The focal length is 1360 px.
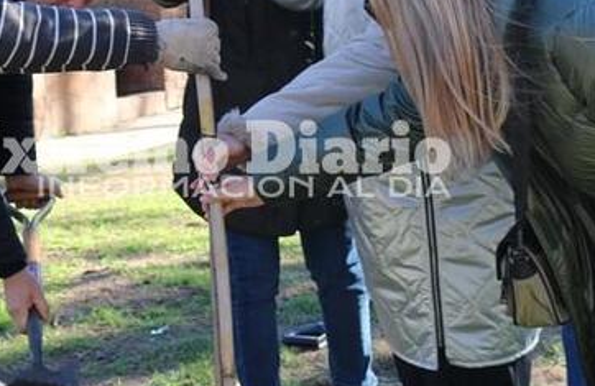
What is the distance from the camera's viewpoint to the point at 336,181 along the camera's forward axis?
3.26 m

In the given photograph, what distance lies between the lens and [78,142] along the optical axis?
11.0m

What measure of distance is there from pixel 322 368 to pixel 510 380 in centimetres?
143

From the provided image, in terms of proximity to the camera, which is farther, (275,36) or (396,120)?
(275,36)

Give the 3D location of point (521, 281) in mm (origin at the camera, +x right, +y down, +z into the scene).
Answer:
(447, 177, 2752)

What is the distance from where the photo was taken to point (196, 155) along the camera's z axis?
3.11 meters

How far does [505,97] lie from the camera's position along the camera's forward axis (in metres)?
2.44

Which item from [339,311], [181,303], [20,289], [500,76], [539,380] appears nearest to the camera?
[500,76]

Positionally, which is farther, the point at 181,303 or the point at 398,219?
the point at 181,303

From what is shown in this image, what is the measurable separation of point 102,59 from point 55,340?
9.01 ft

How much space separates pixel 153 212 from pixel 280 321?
267 centimetres

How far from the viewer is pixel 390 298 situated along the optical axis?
11.6 feet

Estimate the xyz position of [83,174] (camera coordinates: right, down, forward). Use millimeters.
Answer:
(-1497, -125, 9405)

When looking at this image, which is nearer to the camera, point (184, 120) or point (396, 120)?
point (396, 120)

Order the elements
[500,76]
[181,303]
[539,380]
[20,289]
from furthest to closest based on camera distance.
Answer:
[181,303], [539,380], [20,289], [500,76]

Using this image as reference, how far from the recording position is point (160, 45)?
2.93 m

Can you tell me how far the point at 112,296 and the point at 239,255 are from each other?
91.0 inches

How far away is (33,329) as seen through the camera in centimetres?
341

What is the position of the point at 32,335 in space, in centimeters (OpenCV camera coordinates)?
(-67, 36, 341)

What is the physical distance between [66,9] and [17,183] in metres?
1.26

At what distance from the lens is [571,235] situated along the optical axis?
2727 millimetres

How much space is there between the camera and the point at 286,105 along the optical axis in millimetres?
3157

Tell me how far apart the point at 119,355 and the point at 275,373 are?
4.75ft
